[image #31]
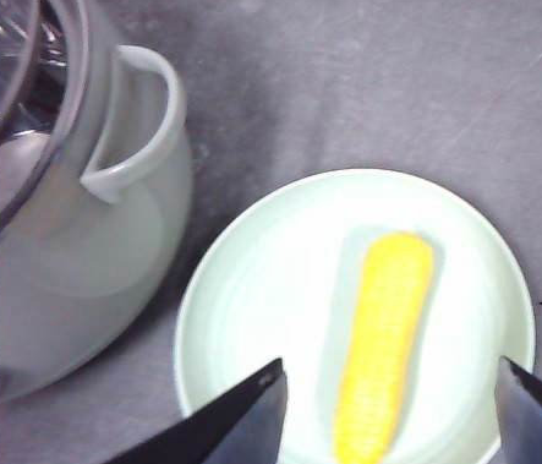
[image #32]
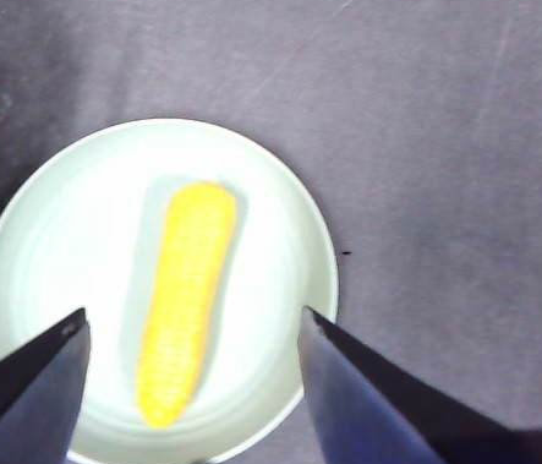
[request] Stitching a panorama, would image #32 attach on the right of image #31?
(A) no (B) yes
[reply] (B) yes
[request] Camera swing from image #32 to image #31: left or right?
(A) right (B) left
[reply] (B) left
